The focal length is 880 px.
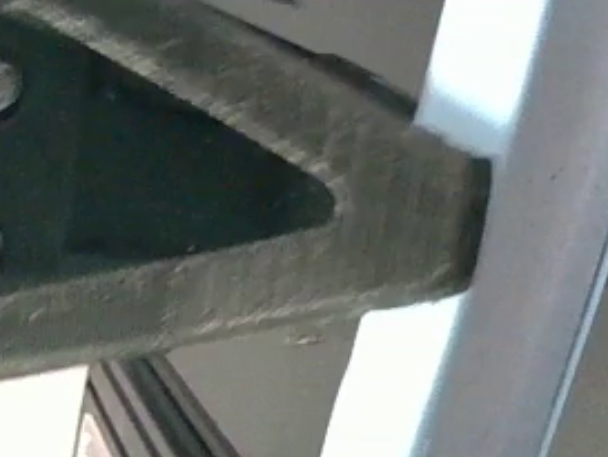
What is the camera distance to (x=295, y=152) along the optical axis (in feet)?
0.34

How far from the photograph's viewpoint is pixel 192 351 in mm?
484

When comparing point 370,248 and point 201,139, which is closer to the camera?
point 370,248

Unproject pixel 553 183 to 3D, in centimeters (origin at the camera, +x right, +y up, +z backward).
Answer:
(3.1, 0.5, -11.0)

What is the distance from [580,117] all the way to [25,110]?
0.07 m

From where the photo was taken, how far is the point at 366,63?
1.151 feet

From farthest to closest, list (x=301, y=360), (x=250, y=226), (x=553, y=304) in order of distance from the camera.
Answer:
1. (x=301, y=360)
2. (x=250, y=226)
3. (x=553, y=304)

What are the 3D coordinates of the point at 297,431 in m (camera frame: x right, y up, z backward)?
(-0.003, -0.085, -0.359)

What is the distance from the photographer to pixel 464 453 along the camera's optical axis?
11.2 cm

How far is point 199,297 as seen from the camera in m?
0.11

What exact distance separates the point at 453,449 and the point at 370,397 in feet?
0.04

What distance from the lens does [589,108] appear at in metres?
0.11

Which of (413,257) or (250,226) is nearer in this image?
(413,257)

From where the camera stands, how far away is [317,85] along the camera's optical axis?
0.10 meters

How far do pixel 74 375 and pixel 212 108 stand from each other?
61.6cm

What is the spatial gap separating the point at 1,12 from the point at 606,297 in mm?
163

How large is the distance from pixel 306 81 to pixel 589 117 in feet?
0.12

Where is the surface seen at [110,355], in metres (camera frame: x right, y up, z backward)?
(-0.025, -0.016, -0.110)

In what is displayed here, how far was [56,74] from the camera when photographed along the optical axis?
4.68 inches

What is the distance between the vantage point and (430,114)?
103 millimetres

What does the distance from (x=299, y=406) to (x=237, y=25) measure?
0.27 meters

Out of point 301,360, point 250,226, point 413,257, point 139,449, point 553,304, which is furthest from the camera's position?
point 139,449

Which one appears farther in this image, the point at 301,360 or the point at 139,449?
the point at 139,449
